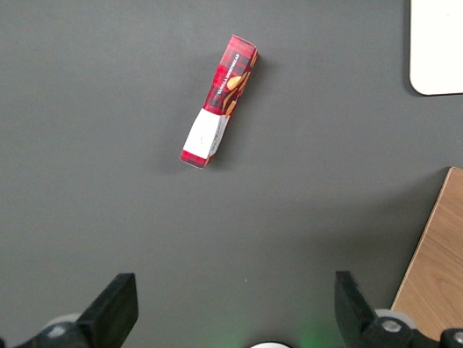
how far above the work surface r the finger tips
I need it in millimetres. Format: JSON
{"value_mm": 478}
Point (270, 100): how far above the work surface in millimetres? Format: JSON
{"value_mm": 0}
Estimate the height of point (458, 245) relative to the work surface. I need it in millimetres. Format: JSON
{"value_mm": 111}
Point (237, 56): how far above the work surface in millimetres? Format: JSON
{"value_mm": 102}
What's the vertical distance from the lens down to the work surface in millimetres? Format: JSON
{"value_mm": 629}
